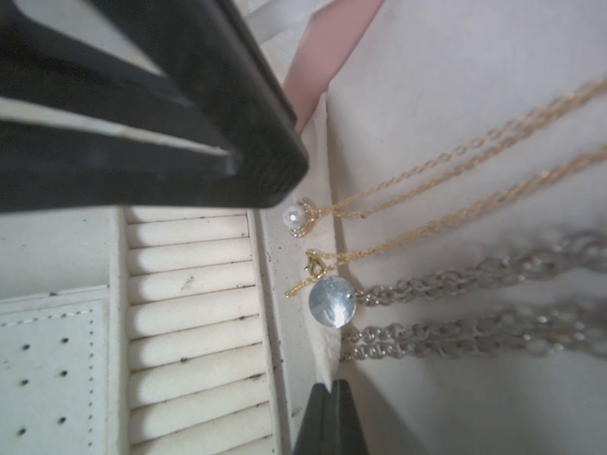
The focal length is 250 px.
Q: For a 0.008 m opening, is the silver disc narrow enough?
A: No
Q: How far off is the perforated earring panel from whoever took this picture? Answer in a sentence.
A: The depth is 0.155 m.
